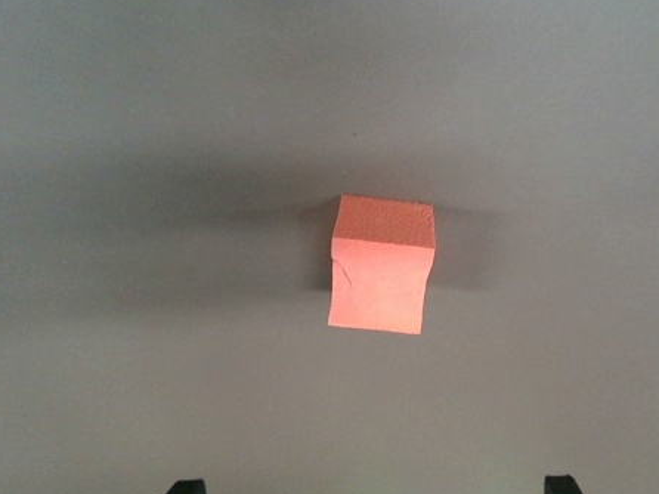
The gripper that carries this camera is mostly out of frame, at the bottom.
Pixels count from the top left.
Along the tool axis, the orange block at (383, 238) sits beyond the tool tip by 7 in.
